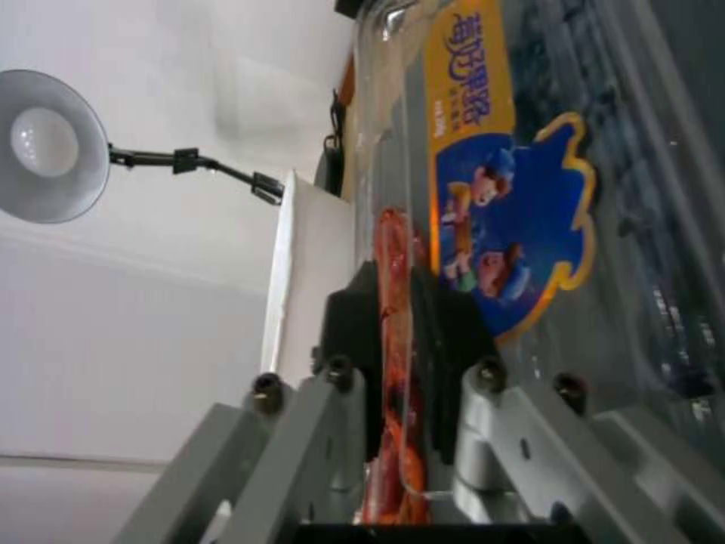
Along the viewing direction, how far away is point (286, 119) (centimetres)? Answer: around 72.8 cm
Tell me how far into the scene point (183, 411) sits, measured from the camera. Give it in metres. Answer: around 1.089 m
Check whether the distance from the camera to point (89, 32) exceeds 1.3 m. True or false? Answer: false
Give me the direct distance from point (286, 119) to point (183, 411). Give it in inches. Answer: around 29.6 in
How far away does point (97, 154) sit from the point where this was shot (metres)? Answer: around 0.420 m
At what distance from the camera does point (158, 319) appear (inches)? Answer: around 43.2 in
